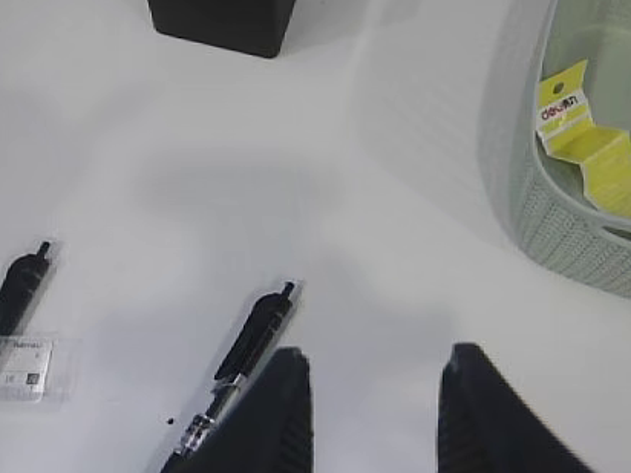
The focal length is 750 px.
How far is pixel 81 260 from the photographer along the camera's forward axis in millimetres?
388

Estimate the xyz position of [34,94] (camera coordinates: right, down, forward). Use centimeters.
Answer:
(-15.4, -7.9, 42.9)

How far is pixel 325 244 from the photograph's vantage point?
0.393 meters

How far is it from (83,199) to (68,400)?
10.3 centimetres

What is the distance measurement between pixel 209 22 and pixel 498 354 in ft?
0.787

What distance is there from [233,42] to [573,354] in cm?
25.4

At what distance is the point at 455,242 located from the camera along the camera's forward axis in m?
0.394

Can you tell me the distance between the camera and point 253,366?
363 millimetres

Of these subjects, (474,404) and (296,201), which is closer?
(474,404)

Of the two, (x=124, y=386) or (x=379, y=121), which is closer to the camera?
(x=124, y=386)

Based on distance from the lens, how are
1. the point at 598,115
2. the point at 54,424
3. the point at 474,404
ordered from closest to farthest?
the point at 474,404 → the point at 54,424 → the point at 598,115

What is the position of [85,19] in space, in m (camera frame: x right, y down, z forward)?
(-0.134, -0.127, 0.451)

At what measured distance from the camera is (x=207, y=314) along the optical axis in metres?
0.377

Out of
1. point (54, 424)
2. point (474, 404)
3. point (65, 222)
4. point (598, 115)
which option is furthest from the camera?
point (598, 115)

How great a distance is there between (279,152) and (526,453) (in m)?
0.342

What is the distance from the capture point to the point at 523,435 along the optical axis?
0.087m

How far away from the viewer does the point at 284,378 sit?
10.4 centimetres

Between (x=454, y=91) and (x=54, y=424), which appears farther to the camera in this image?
(x=454, y=91)

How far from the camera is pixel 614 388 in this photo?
0.363 metres

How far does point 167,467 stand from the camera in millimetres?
341

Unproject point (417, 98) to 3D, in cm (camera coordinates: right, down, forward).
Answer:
(5.9, -8.0, 43.2)

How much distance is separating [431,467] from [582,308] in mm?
114

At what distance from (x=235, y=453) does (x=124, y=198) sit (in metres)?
0.331
